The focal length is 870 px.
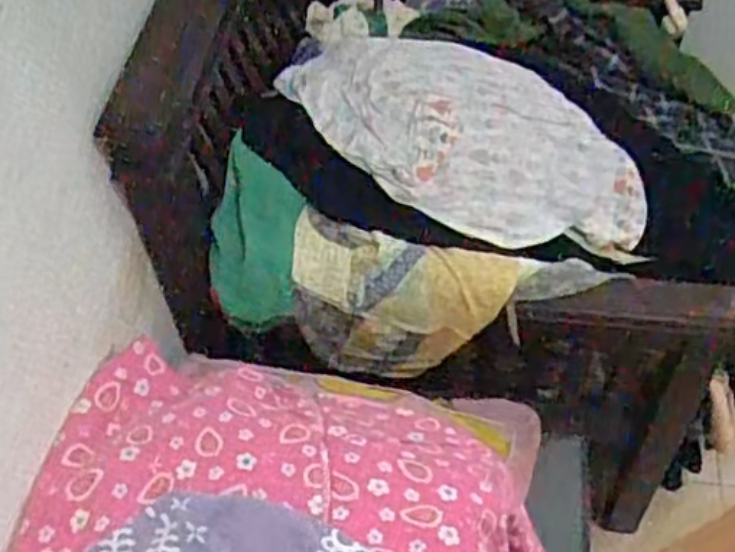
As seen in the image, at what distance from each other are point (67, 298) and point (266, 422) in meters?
0.245

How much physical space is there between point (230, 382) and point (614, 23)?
0.729 m

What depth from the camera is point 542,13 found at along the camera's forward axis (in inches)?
46.55

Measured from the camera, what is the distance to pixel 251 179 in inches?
39.33

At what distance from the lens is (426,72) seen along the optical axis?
1.074 meters

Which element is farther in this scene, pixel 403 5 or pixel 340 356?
pixel 403 5

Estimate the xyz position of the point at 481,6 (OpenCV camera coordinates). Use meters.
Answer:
(0.162, -0.381, 1.243)

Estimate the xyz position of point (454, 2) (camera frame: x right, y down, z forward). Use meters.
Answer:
(0.124, -0.391, 1.254)

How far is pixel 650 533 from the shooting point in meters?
1.382

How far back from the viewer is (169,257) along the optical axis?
966mm

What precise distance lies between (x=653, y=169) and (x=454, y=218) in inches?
12.01

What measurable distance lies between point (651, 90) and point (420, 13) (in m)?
0.344

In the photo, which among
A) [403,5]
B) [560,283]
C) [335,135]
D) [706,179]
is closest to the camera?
[560,283]

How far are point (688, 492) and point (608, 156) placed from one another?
24.27 inches

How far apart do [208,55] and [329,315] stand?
329 millimetres

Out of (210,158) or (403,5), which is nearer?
(210,158)

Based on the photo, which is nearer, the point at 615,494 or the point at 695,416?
the point at 695,416

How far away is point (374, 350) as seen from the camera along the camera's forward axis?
100.5 centimetres

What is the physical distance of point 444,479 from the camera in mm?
755

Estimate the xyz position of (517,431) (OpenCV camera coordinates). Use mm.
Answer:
(172, 178, 994)

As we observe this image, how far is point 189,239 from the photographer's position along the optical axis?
976 mm

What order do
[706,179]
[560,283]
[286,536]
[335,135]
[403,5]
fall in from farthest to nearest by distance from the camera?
[403,5] → [706,179] → [335,135] → [560,283] → [286,536]

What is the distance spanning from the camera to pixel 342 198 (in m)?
1.009
